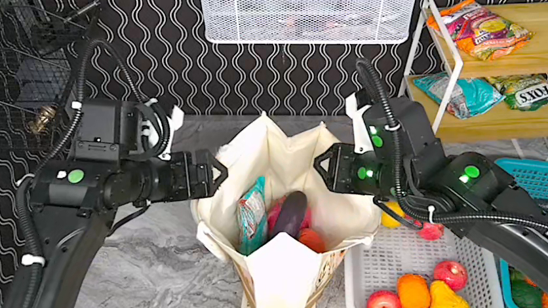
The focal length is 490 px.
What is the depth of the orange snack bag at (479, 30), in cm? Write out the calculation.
Opposite edges: (442, 10), (516, 50)
True span: about 14.9 cm
Span in the image = sqrt((516 - 442)^2 + (50 - 10)^2) = 84 px
Depth = focal length * true span / span in the image = 490 * 14.9 / 84 = 86.9 cm
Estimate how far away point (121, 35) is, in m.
1.090
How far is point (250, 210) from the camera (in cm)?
86.9
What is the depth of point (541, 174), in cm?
101.2
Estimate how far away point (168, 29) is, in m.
1.085
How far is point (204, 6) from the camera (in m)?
0.894
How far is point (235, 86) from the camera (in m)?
1.207
